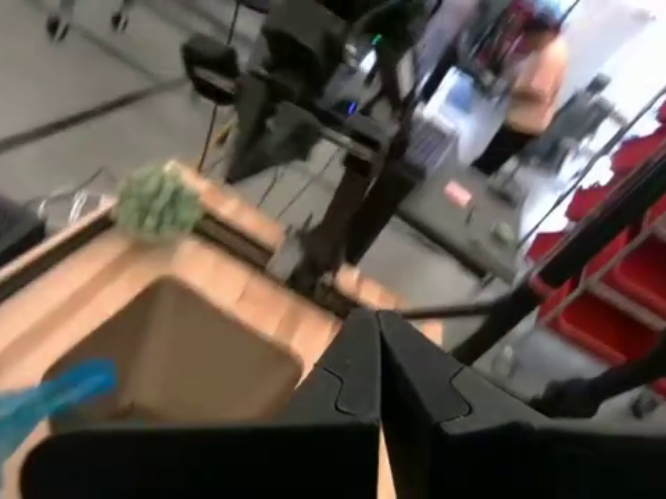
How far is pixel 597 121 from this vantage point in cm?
348.9

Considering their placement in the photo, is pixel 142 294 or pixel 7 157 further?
pixel 7 157

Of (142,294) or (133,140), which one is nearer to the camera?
(142,294)

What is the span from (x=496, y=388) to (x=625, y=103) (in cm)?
419.9

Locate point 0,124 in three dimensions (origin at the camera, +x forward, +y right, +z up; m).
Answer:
(1.928, -1.428, 0.539)

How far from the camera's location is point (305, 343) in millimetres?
851

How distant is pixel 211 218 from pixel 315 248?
0.243 m

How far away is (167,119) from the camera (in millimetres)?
2566

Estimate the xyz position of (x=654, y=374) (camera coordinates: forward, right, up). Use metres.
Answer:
(0.781, 0.570, -0.223)

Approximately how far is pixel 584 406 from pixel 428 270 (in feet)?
6.547

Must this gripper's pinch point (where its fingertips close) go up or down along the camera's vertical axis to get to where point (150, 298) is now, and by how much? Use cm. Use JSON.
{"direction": "down", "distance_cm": 6.2}

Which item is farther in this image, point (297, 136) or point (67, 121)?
point (67, 121)

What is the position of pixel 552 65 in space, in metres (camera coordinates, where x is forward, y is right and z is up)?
(2.862, 1.414, 1.182)

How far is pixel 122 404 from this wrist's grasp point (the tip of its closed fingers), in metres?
0.612

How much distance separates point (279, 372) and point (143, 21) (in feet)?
11.146

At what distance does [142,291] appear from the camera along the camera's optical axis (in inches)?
29.72

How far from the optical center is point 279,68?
1.201 ft

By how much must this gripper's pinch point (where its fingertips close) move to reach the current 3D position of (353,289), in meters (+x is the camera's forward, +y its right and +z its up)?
(0.916, 0.034, -0.070)

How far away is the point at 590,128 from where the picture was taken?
3521 mm

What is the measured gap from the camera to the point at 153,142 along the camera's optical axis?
2.354 meters

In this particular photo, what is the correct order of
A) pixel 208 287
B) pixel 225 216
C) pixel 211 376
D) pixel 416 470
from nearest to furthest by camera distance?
pixel 416 470 → pixel 211 376 → pixel 208 287 → pixel 225 216

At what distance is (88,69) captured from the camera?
8.305 ft

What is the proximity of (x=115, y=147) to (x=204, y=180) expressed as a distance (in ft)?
4.596

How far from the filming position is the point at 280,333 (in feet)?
2.747

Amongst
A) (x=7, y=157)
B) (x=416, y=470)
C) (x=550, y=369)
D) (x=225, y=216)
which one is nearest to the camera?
(x=416, y=470)

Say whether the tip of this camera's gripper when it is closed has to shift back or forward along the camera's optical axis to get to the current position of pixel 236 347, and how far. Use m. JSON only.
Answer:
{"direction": "forward", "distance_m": 0.658}

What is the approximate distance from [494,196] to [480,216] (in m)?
0.226
